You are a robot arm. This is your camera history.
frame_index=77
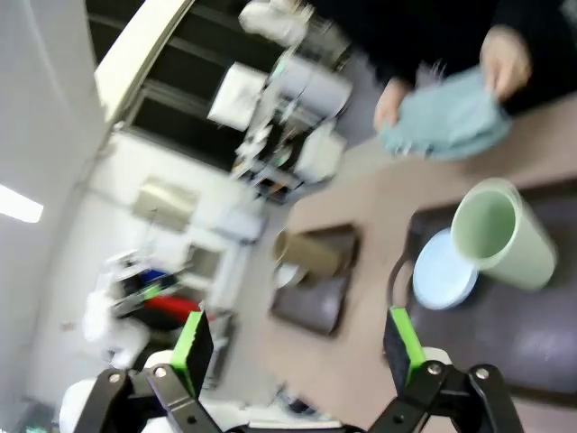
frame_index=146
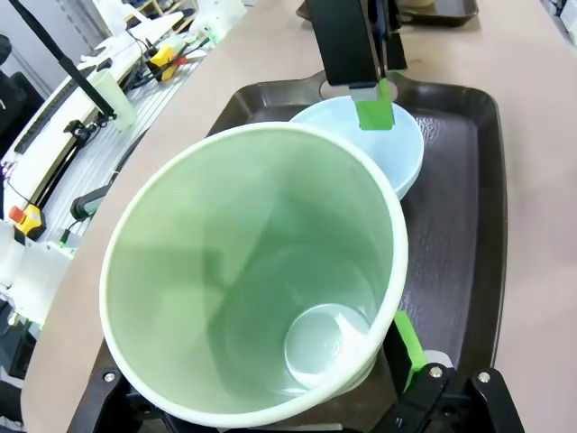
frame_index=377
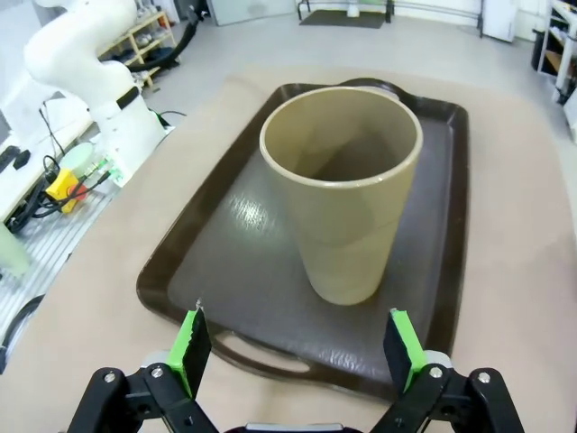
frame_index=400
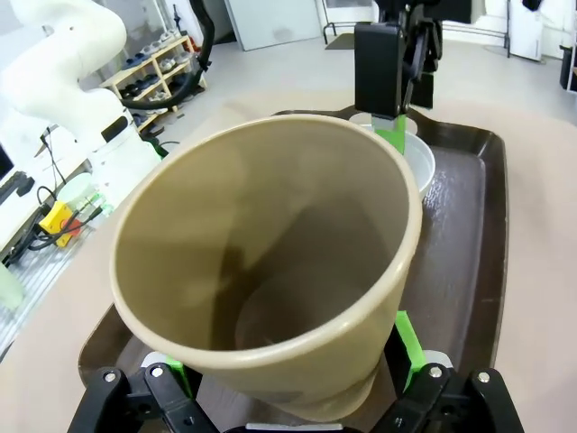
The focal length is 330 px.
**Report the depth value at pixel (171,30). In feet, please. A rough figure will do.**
9 feet

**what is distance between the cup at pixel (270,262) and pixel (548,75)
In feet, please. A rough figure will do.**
11 feet

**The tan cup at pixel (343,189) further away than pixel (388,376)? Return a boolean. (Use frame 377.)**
false

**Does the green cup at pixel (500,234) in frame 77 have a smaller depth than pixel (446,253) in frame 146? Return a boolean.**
false

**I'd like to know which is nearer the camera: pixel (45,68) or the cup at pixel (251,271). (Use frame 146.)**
the cup at pixel (251,271)

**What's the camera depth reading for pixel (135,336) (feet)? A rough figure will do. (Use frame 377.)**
1 foot

